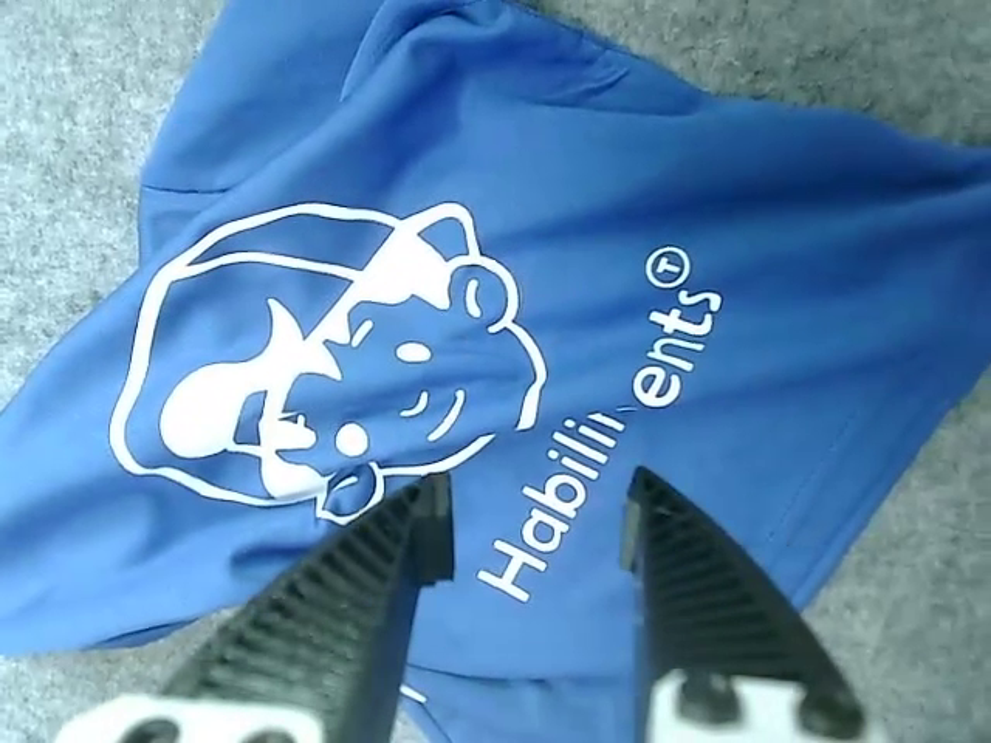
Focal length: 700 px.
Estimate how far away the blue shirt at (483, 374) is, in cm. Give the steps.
Physical size ≈ 24.8 cm
Opposite edges: (107, 297), (907, 462)
Apparent size = √((907 − 107)² + (462 − 297)²) = 817 px
Depth = focal length × physical size / apparent size = 700 × 24.8 / 817 = 21.2 cm
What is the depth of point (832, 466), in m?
0.217
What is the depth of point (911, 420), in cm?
21.1
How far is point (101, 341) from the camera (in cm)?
21.0
